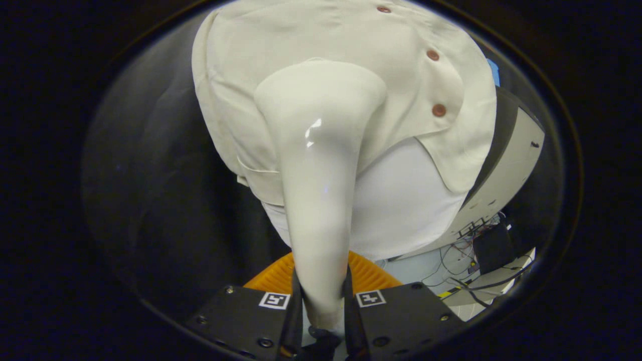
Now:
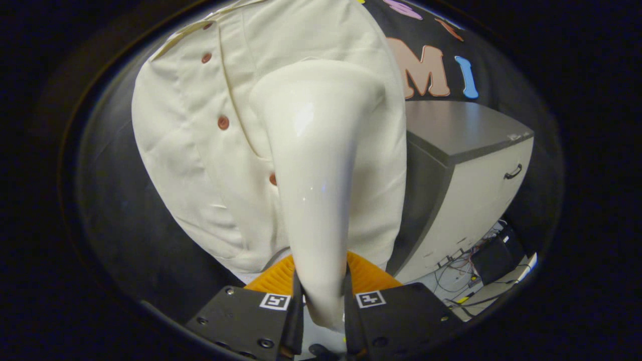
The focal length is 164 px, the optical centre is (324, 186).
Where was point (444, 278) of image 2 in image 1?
[447, 256]
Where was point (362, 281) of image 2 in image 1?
on the gripper
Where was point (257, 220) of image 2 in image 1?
[391, 91]
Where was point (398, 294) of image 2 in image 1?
on the gripper
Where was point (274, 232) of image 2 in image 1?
[403, 114]
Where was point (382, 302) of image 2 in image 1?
on the gripper
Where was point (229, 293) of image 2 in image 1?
on the gripper
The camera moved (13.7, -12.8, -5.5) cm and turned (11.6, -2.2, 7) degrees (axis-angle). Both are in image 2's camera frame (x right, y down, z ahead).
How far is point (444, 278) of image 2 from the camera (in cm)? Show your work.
In image 1: (447, 256)
Lens distortion: too large to triangulate
Depth ≈ 64.7 cm
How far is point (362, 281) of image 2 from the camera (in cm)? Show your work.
In image 1: it moves with the camera, so can't triangulate
Depth ≈ 8.7 cm
